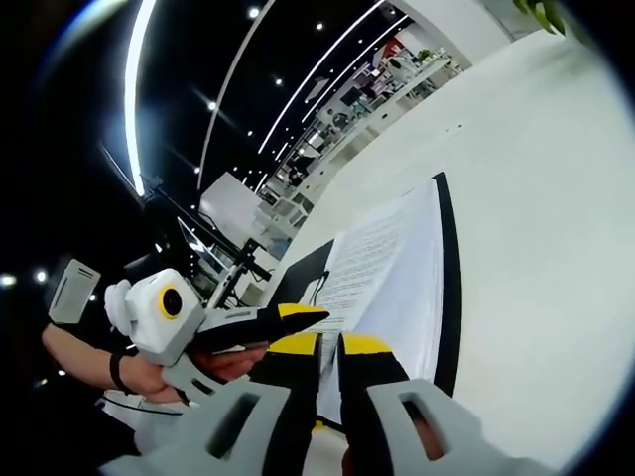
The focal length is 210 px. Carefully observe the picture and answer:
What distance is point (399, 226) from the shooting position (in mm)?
256

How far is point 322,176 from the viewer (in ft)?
8.902

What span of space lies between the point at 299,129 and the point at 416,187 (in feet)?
20.167

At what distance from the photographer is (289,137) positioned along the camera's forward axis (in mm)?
5504

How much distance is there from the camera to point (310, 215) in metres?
0.910

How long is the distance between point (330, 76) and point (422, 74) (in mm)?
4625

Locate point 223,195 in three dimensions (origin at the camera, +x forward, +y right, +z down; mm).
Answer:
(4429, -2383, -1097)

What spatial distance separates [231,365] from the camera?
175mm

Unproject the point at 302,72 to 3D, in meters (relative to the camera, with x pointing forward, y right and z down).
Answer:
(3.761, -0.555, -4.036)

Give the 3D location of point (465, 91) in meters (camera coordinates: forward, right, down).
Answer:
(0.364, 0.386, -0.415)

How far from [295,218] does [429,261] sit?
3431 millimetres

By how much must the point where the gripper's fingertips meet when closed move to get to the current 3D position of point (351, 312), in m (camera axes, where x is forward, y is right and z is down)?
(0.091, 0.024, 0.014)

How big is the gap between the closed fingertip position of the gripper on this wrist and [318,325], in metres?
0.133

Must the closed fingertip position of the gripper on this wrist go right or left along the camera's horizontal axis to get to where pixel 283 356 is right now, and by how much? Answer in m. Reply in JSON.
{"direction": "left", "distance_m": 0.022}

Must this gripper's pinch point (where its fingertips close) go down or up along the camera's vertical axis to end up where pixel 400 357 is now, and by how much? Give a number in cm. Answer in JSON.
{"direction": "down", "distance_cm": 2.0}

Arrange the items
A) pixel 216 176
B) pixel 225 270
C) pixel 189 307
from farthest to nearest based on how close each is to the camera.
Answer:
pixel 216 176 > pixel 225 270 > pixel 189 307

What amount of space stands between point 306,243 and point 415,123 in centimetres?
52.2

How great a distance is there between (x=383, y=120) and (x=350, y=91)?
3.858m

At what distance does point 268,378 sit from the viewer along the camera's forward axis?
61 mm

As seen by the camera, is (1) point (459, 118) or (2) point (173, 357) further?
(1) point (459, 118)

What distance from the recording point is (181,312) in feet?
0.455

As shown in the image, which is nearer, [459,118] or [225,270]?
[459,118]

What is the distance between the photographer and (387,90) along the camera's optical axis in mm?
3381

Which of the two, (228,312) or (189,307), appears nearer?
(189,307)

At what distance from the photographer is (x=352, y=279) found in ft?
0.868

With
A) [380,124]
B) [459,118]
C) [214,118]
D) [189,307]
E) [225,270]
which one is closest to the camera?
[189,307]

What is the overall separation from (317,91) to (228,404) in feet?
22.470
